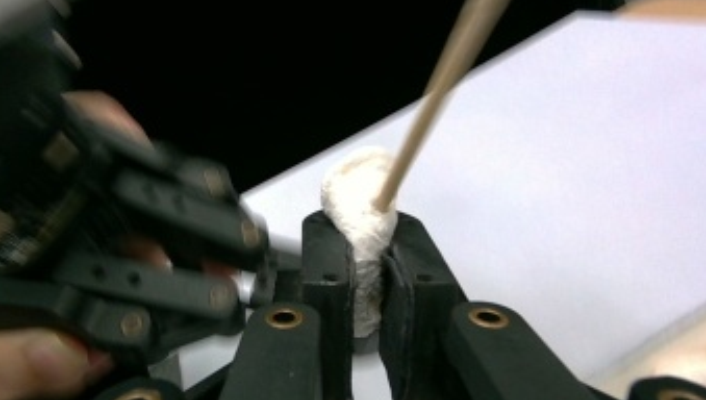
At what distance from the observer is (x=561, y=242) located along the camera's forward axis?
26.8cm

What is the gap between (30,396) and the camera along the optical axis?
11.9 centimetres

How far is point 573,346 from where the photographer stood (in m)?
0.21

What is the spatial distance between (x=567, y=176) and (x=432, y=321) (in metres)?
0.28

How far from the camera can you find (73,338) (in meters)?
0.11

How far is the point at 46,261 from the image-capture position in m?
0.11

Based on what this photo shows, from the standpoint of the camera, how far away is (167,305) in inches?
4.32

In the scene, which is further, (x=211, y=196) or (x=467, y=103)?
(x=467, y=103)

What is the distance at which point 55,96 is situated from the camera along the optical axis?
0.11 m

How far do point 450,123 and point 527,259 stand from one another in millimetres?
196

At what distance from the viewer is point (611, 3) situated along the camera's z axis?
125.8 centimetres

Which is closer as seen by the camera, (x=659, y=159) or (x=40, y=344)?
(x=40, y=344)

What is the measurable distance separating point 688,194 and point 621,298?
0.09 metres

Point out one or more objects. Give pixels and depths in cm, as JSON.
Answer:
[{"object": "soft white marshmallow", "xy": [357, 211], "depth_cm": 9.5}]

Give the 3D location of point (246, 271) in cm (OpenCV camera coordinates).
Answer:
(-3.2, 2.1, 13.2)

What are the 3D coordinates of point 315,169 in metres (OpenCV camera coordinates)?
(-0.036, -0.028, 0.430)

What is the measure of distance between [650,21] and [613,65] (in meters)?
0.09

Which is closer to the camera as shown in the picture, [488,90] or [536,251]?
[536,251]
